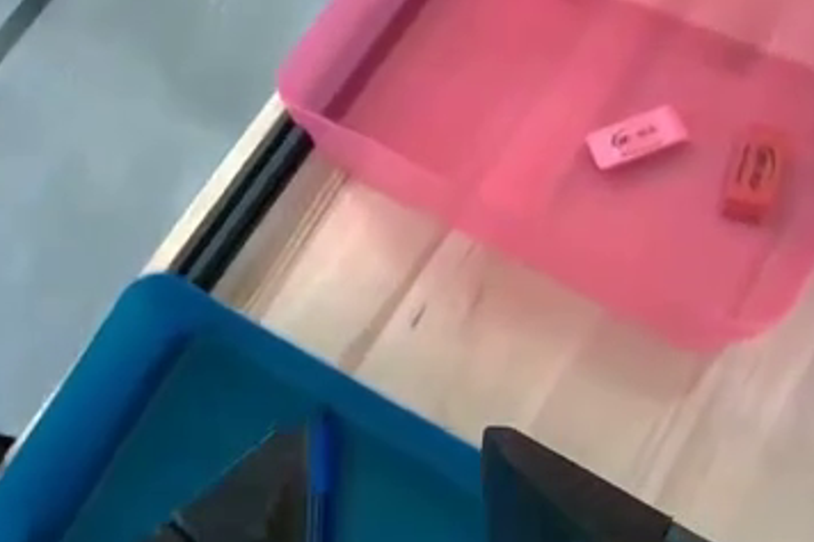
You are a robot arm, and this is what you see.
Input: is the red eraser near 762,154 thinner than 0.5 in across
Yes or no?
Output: No.
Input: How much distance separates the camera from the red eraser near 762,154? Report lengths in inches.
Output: 14.5 in.
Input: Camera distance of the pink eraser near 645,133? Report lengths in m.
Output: 0.384 m.
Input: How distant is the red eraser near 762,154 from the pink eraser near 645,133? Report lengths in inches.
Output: 2.2 in.
